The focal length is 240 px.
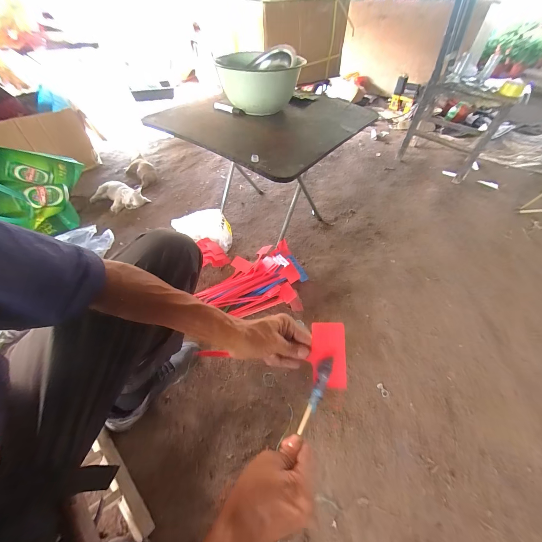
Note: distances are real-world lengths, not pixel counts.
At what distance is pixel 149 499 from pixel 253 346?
0.532 metres

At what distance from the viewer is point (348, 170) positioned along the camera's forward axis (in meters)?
1.470

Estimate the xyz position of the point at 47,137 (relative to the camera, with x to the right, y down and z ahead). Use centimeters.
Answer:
(-120.8, -72.4, 128.5)

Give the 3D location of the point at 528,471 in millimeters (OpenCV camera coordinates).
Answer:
(636, 494, 588)

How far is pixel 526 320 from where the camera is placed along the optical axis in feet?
2.829

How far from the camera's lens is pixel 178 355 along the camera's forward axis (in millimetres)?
705

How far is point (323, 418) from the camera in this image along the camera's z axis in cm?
65.4

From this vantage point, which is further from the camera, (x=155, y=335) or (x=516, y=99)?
(x=516, y=99)

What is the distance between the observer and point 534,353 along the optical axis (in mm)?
789

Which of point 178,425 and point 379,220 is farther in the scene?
point 379,220

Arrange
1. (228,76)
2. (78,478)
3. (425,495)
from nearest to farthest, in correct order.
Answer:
(78,478), (425,495), (228,76)

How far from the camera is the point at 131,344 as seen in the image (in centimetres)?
42.6

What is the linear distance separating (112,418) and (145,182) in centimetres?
124.9

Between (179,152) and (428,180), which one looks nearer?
(428,180)

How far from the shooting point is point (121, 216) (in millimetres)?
1203

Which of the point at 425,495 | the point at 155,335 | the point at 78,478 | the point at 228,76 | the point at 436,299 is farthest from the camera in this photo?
the point at 436,299

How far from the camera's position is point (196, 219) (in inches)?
40.29

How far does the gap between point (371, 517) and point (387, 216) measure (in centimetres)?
114.1

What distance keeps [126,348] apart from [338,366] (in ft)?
1.188

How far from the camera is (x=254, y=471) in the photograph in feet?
0.869

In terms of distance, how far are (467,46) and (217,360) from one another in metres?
2.401

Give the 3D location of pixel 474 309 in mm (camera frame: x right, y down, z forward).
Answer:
(763, 143, 888)

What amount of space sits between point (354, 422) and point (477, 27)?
7.841 ft
